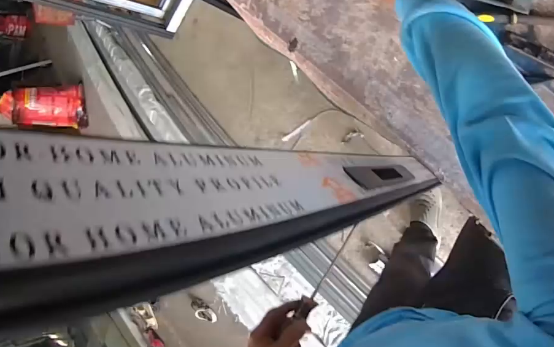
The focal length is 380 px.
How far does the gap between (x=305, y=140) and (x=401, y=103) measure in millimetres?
992

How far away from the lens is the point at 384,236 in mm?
1486

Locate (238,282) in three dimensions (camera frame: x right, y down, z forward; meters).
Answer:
(-0.210, 0.566, 1.903)

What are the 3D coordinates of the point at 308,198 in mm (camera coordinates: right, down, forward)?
(17, 13, 204)

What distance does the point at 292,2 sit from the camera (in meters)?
0.68

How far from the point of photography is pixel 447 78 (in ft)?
1.21

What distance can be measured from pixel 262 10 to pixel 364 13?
232 mm

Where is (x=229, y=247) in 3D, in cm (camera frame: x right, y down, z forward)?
(-1.9, 2.9, 14.7)

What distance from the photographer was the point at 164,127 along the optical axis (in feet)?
7.07

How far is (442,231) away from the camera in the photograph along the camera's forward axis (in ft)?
4.10

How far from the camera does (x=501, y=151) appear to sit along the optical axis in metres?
0.28

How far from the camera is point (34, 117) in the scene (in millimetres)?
2444

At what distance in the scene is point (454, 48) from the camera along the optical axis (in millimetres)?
357

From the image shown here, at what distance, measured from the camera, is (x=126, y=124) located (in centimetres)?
226.5

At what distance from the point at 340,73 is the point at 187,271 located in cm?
57.1
